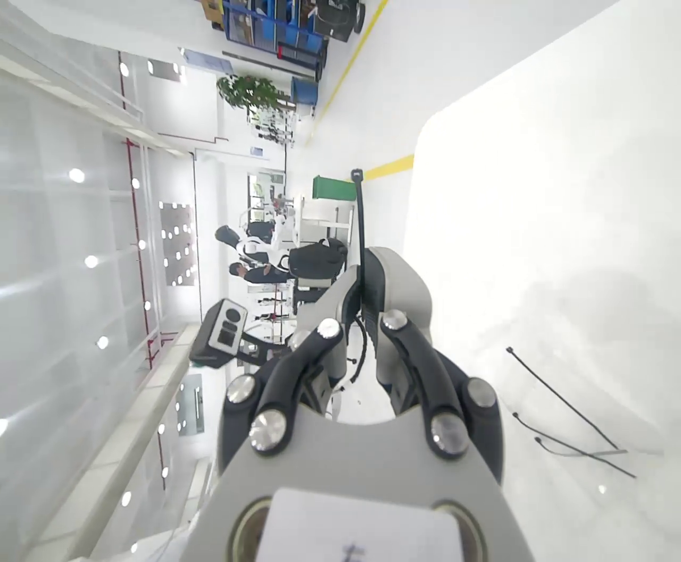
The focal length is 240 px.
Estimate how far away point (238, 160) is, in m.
5.61
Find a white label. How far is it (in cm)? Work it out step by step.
Location: (306, 527)
Edge pixels: (265, 525), (457, 525)
Apparent span = 457 - 265 = 192 px
Real span ≈ 3.5 cm
Depth = focal length * real span / apparent span = 240 * 3.5 / 192 = 4.4 cm
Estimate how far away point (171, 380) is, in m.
4.97
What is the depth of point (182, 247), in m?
5.69
